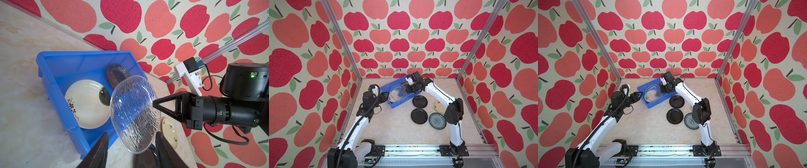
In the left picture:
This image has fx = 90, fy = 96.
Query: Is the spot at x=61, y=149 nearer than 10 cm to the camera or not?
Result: nope
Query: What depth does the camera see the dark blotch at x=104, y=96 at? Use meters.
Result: 0.351
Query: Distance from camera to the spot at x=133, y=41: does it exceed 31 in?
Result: nope
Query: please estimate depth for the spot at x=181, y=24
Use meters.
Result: 0.510
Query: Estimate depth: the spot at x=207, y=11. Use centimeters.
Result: 48.0
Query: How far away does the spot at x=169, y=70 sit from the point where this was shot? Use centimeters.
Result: 83.5
